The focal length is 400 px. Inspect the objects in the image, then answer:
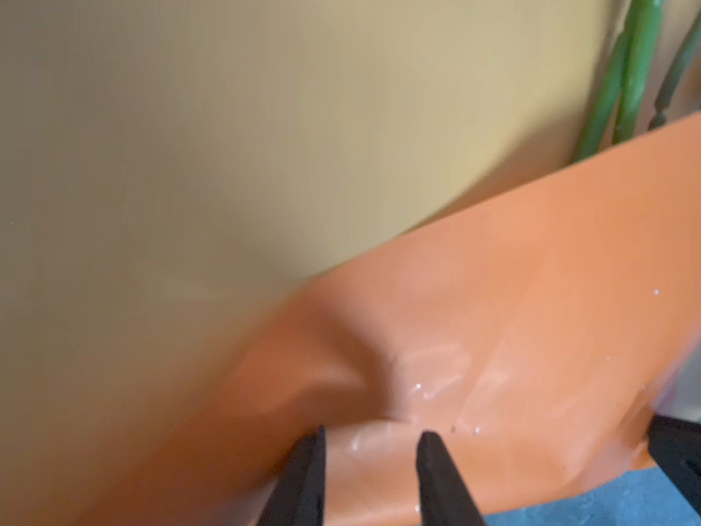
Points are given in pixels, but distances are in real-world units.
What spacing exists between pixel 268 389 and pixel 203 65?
0.062 metres

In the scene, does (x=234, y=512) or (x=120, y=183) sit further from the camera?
(x=234, y=512)

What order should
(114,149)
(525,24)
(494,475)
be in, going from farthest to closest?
(494,475)
(525,24)
(114,149)

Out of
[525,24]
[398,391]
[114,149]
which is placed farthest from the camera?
[398,391]

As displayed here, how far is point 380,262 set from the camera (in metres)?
0.093

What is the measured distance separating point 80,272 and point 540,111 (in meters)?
0.101

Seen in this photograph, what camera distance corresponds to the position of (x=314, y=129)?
7.5 centimetres

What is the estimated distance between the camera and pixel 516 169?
0.318 ft

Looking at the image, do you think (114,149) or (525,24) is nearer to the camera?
(114,149)

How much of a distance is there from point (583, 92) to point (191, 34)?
9.3cm

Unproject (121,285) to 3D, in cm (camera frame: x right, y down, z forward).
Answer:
(-3.9, 0.3, 7.0)

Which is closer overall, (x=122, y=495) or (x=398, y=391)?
(x=122, y=495)

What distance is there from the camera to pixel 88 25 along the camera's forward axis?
56 mm

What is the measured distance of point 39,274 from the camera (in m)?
0.064

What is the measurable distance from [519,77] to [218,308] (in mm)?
81

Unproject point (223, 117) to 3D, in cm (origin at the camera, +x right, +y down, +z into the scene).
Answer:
(-2.2, -2.4, 6.8)

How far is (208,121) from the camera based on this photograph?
0.067 meters

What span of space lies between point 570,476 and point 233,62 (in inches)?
7.51

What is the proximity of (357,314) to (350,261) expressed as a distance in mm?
13

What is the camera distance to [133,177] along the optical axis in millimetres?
66

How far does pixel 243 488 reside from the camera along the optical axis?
0.313ft

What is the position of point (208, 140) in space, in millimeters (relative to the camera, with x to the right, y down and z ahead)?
(-24, -20, 69)

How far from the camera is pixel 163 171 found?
0.221 feet
